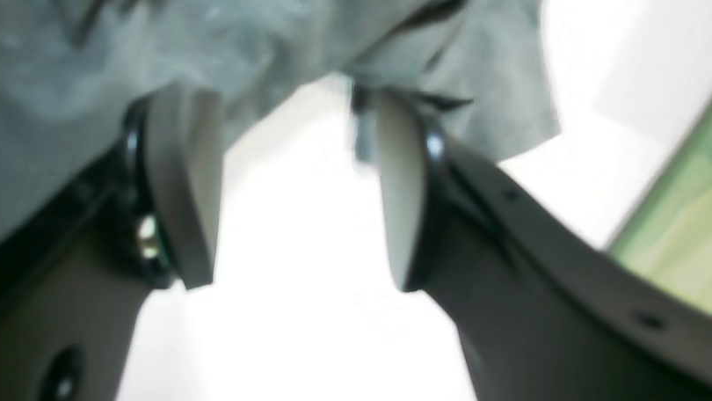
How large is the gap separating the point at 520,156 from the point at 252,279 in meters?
0.192

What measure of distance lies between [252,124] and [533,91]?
174 millimetres

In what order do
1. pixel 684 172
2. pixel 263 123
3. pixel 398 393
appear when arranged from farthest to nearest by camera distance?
1. pixel 684 172
2. pixel 398 393
3. pixel 263 123

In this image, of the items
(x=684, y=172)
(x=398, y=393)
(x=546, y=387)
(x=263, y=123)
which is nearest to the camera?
(x=546, y=387)

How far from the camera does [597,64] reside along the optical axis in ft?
1.142

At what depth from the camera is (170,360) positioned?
22.4cm

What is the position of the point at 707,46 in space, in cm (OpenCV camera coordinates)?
(29.0, -13.0, 42.5)

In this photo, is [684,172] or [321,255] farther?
[684,172]

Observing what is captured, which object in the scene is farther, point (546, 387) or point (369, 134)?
point (369, 134)

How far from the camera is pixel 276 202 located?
0.233 meters

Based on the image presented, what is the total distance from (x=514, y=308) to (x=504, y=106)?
0.754ft

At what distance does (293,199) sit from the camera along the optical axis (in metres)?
0.238

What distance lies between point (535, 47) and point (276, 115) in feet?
0.536

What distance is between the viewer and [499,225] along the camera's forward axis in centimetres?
7.5

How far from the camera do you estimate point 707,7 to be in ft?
1.348

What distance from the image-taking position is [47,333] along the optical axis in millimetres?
62

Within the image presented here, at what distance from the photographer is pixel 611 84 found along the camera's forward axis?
1.189ft

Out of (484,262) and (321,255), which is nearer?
(484,262)

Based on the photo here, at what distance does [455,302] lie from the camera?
91 millimetres

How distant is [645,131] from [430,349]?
24.6 centimetres

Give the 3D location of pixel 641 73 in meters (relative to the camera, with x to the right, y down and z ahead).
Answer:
(0.211, -0.096, 0.379)

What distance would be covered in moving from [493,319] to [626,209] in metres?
0.383

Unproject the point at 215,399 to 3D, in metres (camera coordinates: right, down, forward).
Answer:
(-0.070, 0.098, 0.242)
